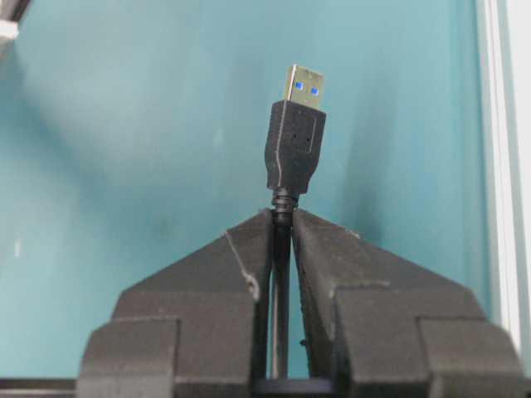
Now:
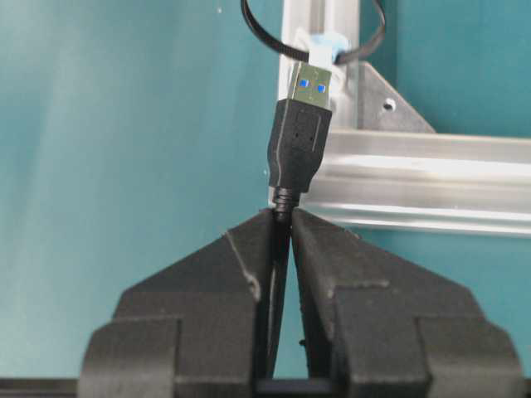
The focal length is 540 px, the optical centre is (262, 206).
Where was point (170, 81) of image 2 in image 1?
out of view
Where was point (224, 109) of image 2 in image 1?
out of view
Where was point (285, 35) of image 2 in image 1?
out of view
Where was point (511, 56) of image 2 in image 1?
out of view
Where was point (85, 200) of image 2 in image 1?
out of view
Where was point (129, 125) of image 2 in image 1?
out of view
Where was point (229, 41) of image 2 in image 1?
out of view
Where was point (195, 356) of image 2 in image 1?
on the gripper
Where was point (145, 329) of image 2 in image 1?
on the gripper
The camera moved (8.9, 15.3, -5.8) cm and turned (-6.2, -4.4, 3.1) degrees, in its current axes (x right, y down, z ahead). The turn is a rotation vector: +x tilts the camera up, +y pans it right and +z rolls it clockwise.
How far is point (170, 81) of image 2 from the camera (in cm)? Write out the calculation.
Match in image 1: out of view, so can't triangulate
Estimated depth ≈ 23.8 cm
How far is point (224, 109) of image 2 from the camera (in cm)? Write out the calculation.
Match in image 1: out of view, so can't triangulate
Estimated depth ≈ 23.4 cm
